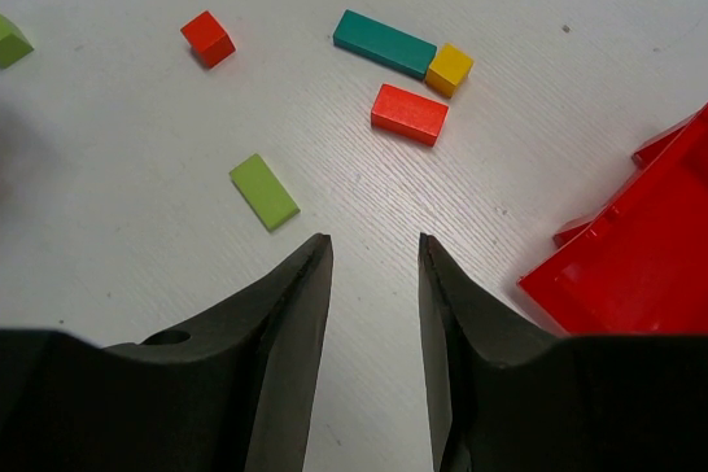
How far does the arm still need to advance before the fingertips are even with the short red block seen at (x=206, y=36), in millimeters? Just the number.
231

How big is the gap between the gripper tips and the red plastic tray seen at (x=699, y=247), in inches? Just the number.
12.4

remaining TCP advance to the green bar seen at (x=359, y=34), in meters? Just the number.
0.249

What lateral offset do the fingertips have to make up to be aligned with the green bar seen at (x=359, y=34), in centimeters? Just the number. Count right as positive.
-2.2

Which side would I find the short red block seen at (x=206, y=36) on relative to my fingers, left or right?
left

